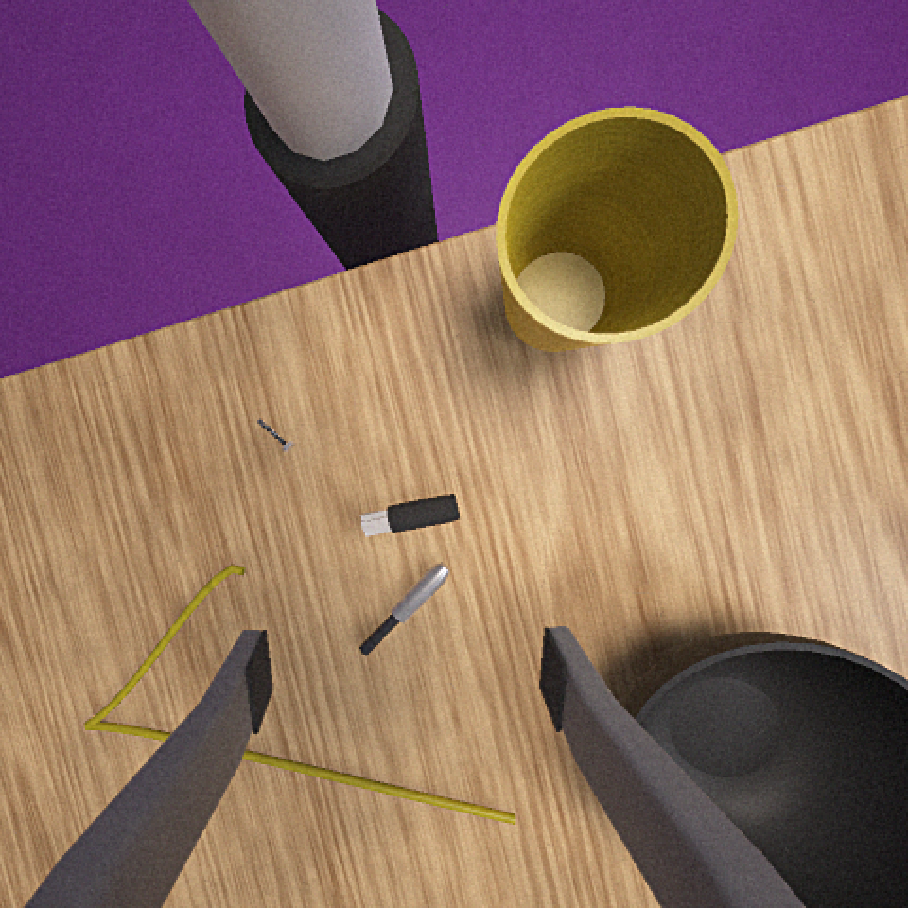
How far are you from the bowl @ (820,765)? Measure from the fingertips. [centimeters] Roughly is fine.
24cm

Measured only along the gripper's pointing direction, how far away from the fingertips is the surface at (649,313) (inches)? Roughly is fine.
2in

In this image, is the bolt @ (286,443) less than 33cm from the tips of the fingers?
yes

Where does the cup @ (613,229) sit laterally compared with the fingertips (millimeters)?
right by 91mm

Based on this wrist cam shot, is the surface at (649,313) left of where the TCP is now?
no

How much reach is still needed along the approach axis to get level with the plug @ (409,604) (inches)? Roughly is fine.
4in

